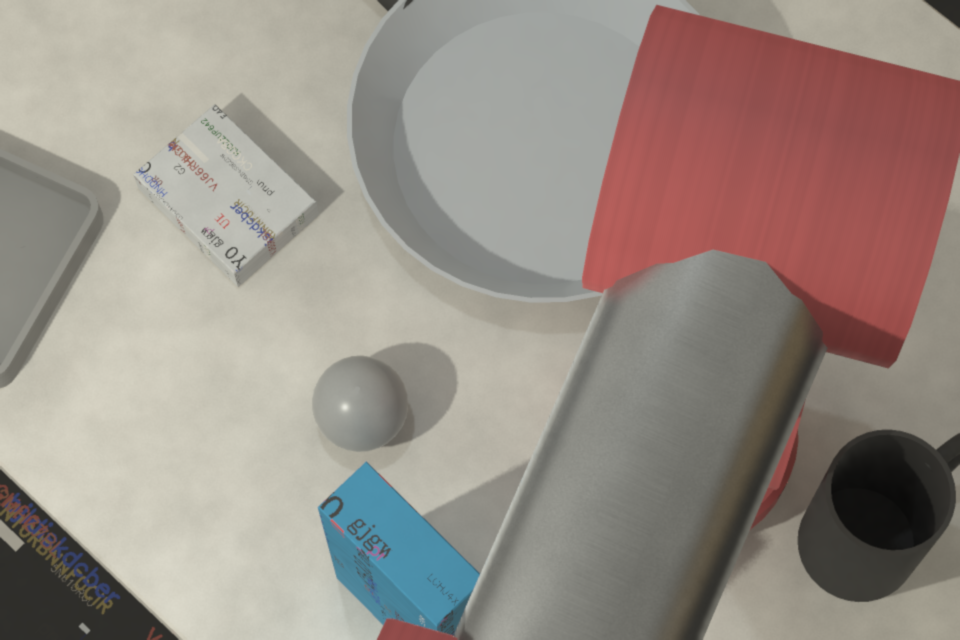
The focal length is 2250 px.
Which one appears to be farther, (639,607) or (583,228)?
(583,228)

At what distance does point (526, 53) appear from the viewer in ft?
4.699

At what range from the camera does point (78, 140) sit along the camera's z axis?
1.417 meters

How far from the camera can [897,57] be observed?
143.5 centimetres

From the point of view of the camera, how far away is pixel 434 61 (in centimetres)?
143.0

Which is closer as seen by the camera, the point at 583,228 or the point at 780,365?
the point at 780,365

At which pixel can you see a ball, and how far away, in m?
[360,403], 1.300 m

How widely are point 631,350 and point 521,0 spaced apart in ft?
2.466

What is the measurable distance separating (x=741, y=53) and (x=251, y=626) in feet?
2.247

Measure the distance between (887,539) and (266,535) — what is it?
36.6cm

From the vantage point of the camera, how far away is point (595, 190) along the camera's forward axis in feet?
4.595

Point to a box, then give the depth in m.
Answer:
(394, 555), 1.159 m

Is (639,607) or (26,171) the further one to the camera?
(26,171)

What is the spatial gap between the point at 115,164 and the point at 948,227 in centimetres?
52.0

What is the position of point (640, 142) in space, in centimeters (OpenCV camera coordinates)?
(5.0, -5.6, 70.5)

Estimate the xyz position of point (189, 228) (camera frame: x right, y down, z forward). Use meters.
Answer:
(-0.177, -0.056, 1.370)

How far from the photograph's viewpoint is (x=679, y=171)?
2.312 feet

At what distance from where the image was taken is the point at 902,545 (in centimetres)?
132.5

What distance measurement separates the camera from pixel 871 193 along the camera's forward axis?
0.698 metres
